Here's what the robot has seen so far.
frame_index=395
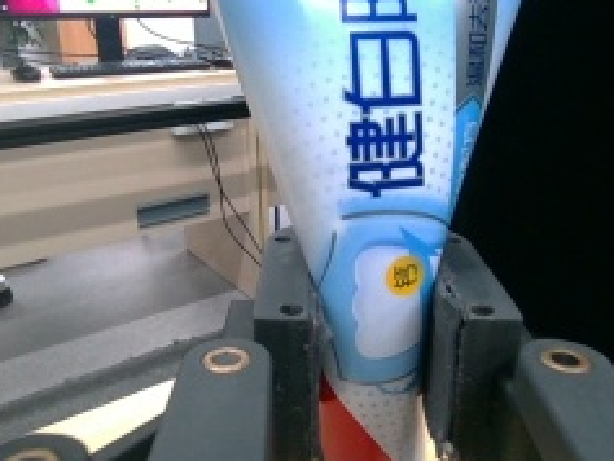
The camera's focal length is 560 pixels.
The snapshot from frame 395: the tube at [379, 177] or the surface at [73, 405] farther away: the surface at [73, 405]
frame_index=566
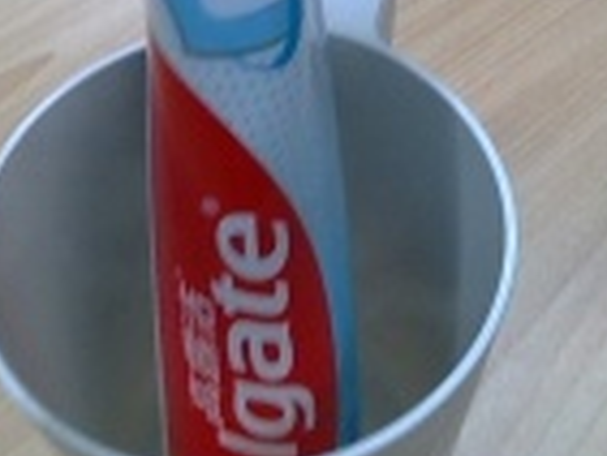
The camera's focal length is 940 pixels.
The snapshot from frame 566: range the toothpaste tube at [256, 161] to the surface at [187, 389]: 42mm
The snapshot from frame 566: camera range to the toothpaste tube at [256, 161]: 112mm
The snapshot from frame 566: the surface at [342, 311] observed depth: 135mm
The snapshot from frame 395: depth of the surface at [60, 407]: 1431mm
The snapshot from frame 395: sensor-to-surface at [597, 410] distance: 62mm
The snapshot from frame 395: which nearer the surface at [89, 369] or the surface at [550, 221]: the surface at [550, 221]
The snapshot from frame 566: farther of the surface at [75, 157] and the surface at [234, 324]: the surface at [75, 157]
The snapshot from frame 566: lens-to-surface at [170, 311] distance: 133mm
